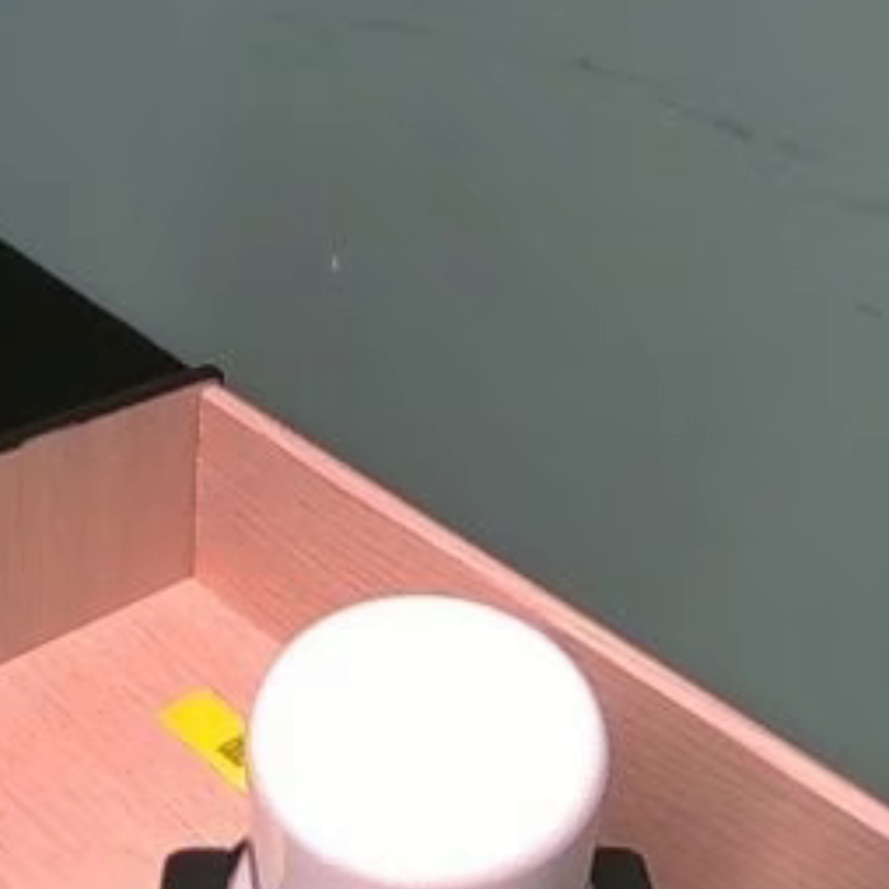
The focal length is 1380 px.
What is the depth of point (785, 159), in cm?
37.1
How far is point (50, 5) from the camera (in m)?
0.61
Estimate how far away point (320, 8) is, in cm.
48.7
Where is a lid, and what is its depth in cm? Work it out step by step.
Pixel: (425, 733)
Opposite edges: (253, 805), (596, 805)
Size in the image = 596 - 253 = 343 px
True size ≈ 3.0 cm
Distance from the camera = focal length * true size / size in the image = 1380 * 3.0 / 343 = 12.1 cm
